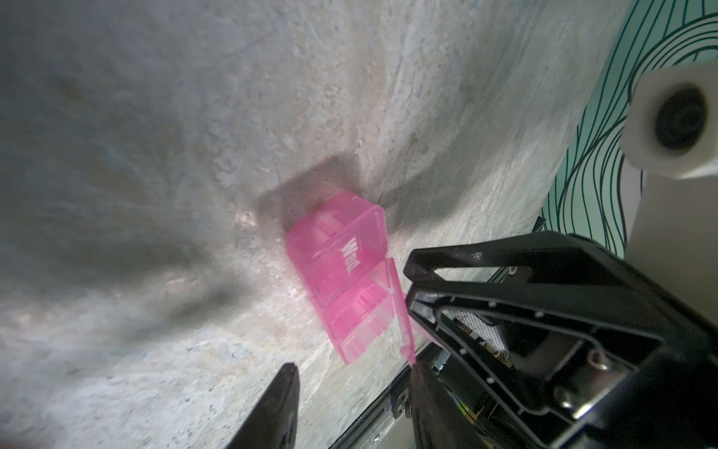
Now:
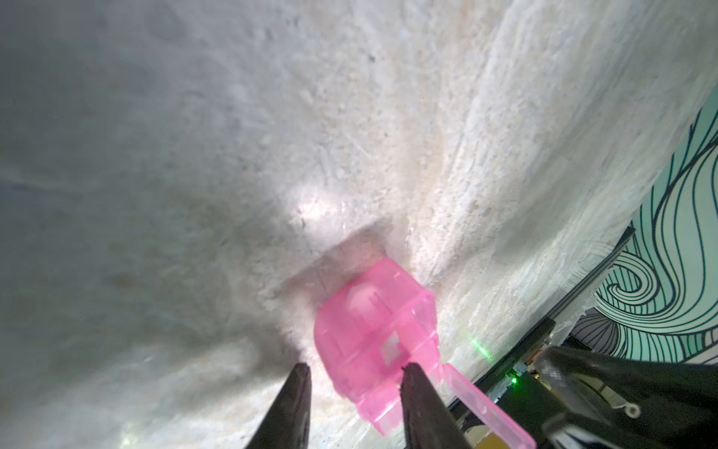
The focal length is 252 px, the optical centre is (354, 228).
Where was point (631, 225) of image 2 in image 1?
[541, 214]
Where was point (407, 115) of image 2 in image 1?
[355, 17]
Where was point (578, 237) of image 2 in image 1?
[502, 210]
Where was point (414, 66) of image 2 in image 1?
out of view
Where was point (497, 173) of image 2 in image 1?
[431, 111]
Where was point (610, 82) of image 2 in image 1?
[514, 58]
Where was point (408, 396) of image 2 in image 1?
on the gripper
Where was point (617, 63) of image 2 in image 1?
[518, 42]
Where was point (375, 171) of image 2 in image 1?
[327, 64]
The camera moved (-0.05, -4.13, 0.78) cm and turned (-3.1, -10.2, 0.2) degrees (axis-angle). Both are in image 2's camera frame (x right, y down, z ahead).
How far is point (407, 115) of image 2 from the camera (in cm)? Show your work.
Match in image 1: (355, 17)
Lens distortion: small, but non-square pixels can throw off triangulation
Depth by eye ≈ 7.2 cm
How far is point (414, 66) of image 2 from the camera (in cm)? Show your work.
Match in image 1: out of view, so can't triangulate
Depth by eye ≈ 6.6 cm
